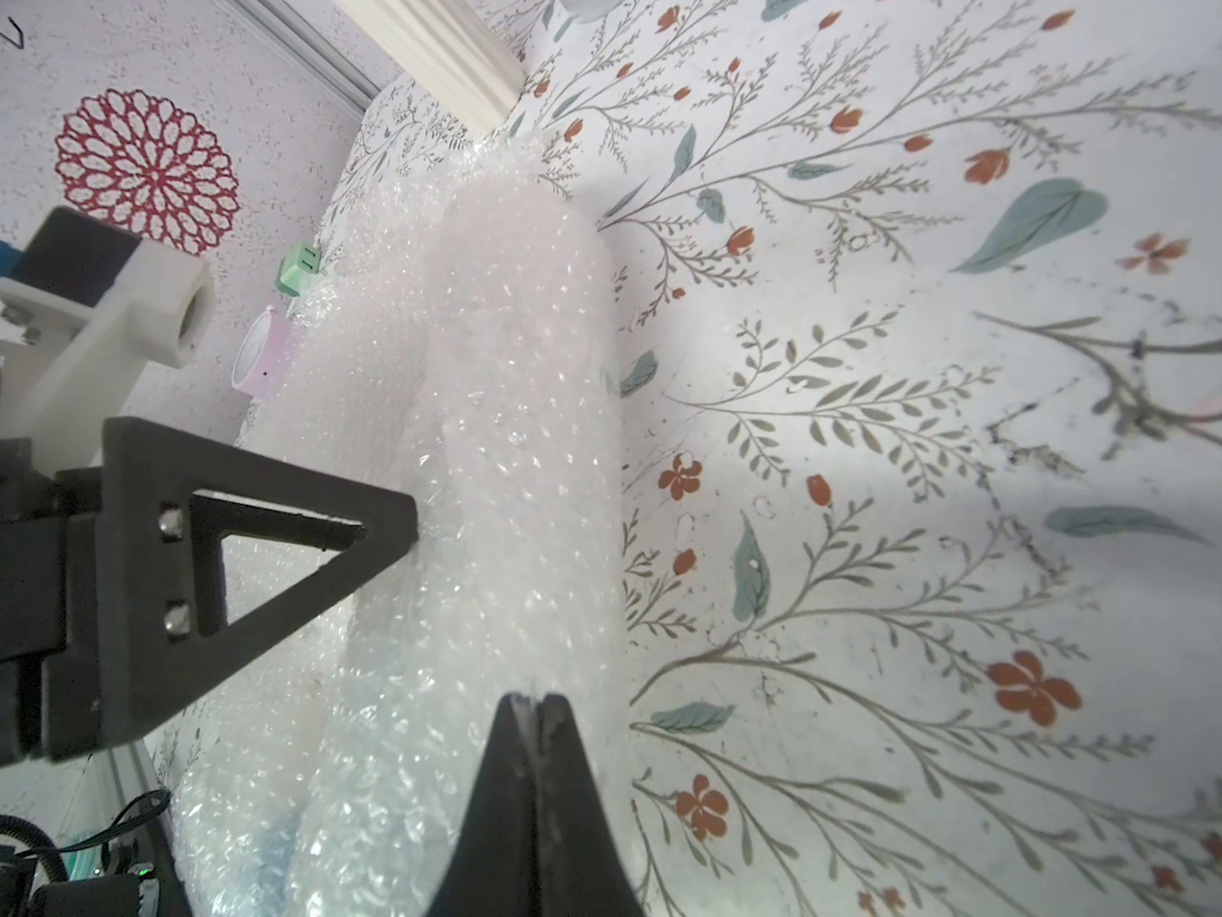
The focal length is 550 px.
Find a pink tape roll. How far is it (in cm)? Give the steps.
Position in the image: (261, 361)
Endpoints: (250, 395), (278, 312)
Apparent span = √((278 − 250)² + (395 − 312)²) = 88 px
Physical span ≈ 8.2 cm
Distance = focal length × physical span ÷ apparent span = 550 × 8.2 ÷ 88 = 51.2 cm
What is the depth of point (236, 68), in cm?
66.5
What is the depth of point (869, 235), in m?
0.186
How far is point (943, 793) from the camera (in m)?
0.127
